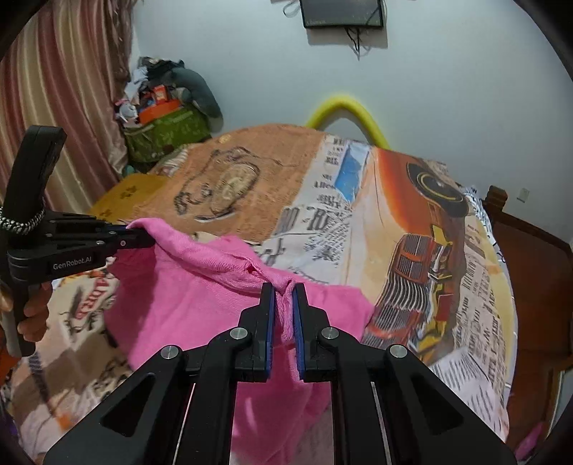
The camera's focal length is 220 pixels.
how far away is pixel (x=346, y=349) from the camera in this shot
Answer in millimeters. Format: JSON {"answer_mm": 66}
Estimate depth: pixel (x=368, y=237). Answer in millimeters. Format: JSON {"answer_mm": 280}
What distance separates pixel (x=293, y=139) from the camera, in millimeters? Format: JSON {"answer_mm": 533}
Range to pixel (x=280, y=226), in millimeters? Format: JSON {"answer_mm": 335}
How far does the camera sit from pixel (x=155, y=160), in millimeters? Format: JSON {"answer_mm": 1354}
